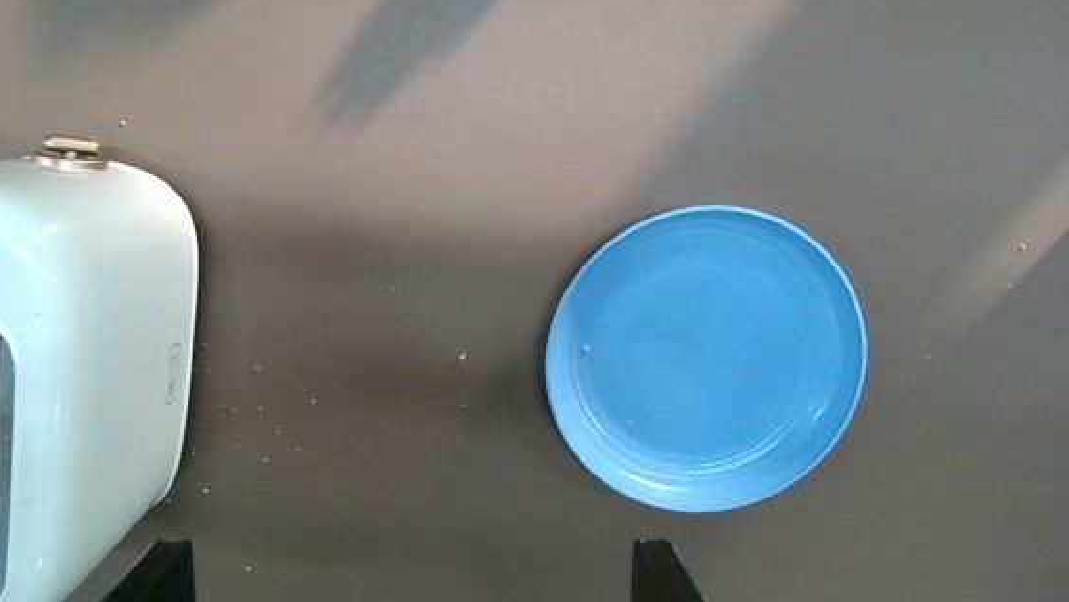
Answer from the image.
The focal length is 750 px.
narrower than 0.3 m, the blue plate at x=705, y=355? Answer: yes
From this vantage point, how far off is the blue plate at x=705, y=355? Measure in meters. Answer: 0.48
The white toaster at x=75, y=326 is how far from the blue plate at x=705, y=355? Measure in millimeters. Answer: 363
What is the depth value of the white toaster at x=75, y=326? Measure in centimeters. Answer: 33
